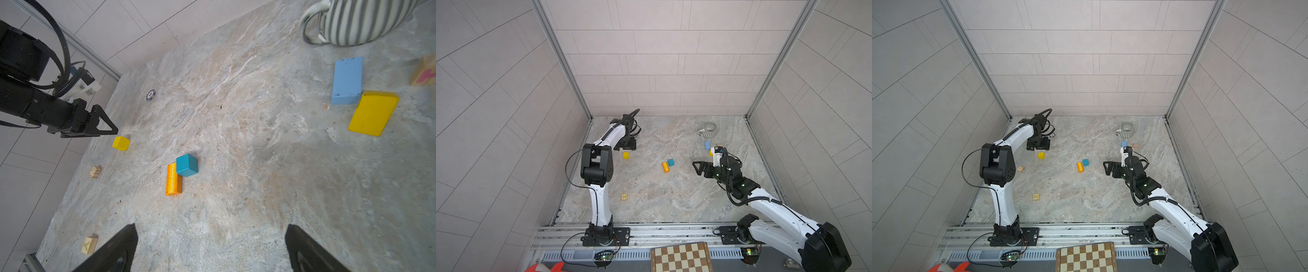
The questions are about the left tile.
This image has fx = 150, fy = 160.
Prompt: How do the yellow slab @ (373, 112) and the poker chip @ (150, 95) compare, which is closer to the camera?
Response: The yellow slab is nearer the lens.

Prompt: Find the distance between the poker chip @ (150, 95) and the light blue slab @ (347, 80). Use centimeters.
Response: They're about 48.9 centimetres apart.

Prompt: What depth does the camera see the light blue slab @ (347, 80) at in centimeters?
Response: Roughly 20.4 centimetres.

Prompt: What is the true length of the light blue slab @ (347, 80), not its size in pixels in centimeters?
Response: 6.3 centimetres.

